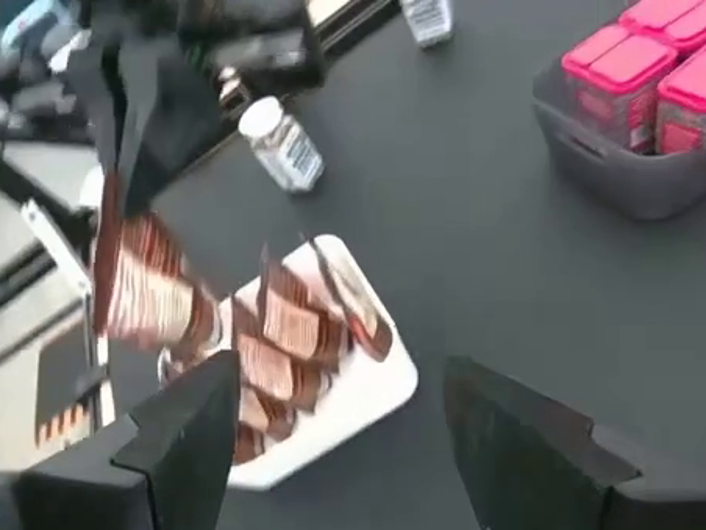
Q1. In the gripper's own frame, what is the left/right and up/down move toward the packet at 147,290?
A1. Left by 3 inches; down by 1 inch.

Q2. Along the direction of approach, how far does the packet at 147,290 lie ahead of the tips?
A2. 4 inches.

